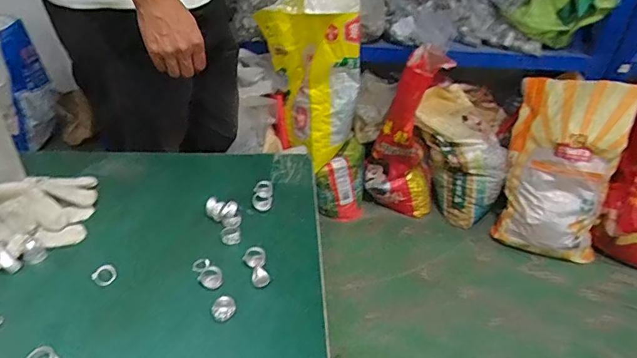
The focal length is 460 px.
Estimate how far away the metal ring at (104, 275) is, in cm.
55.6
